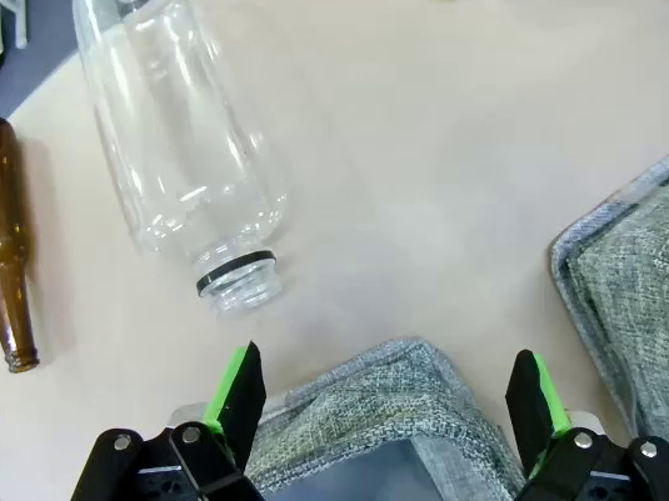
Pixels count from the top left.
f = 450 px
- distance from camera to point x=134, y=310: 271 millimeters
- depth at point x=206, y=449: 94 millimeters
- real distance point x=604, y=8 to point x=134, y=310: 363 millimeters
